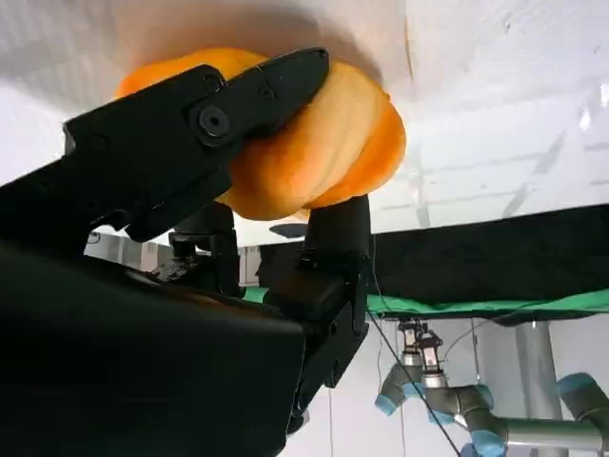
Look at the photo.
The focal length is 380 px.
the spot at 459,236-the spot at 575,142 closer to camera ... spot at 575,142
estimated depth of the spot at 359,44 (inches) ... 5.6
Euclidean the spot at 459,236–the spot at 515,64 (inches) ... 24.2
